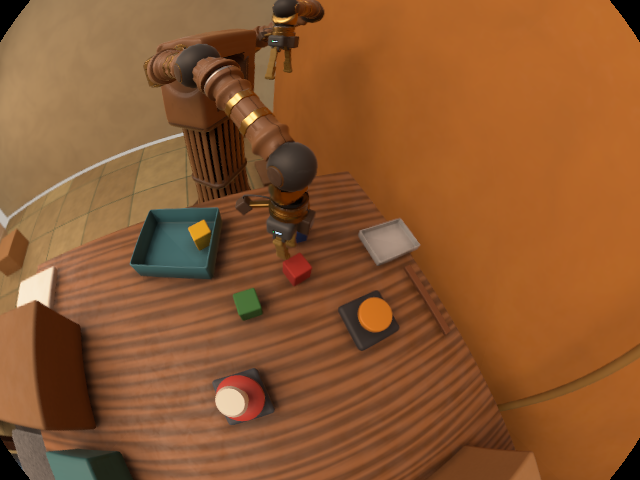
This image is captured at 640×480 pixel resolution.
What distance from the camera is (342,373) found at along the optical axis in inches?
16.56

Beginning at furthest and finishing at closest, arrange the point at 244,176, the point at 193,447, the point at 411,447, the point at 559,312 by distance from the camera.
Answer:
1. the point at 244,176
2. the point at 559,312
3. the point at 411,447
4. the point at 193,447

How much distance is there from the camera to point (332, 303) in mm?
512

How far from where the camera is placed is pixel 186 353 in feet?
1.27

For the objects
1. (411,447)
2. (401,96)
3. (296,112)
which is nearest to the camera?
(411,447)

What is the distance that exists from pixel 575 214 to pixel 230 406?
0.83 metres

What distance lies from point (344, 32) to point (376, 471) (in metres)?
1.63

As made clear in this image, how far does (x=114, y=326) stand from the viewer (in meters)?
0.37

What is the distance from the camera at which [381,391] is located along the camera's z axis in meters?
0.40

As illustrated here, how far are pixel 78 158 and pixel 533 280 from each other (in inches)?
150.62

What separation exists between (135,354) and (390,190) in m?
1.08

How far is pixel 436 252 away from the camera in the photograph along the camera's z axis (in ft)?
2.67

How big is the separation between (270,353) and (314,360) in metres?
0.09

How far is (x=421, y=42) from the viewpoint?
519 millimetres

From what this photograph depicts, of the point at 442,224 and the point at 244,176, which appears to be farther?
the point at 244,176

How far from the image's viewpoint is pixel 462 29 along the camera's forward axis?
1.213ft

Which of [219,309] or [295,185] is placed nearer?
[295,185]

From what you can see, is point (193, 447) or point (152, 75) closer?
point (193, 447)

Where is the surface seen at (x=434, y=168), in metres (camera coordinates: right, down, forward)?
(0.408, -0.255, 0.710)

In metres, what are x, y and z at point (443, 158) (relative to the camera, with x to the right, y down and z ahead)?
(0.421, -0.278, 0.660)

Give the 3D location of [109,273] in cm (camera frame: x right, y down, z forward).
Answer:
(-58.9, 9.4, 43.6)

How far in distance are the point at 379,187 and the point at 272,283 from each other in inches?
28.92

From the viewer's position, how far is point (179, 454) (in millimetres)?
247
